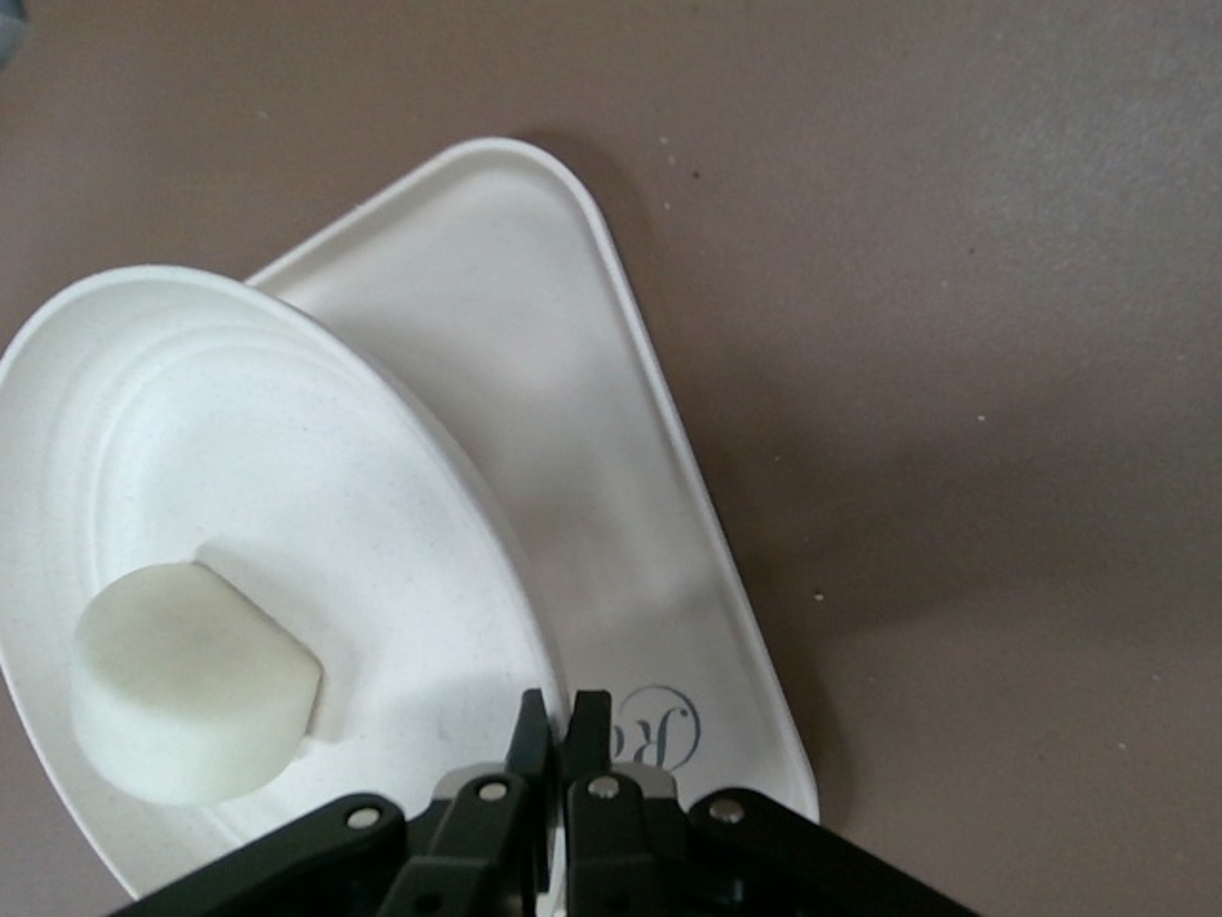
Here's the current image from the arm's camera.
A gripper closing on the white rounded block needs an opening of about 0.06 metres.
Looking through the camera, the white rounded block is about 0.17 metres away.
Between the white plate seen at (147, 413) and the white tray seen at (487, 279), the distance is 0.09 metres.
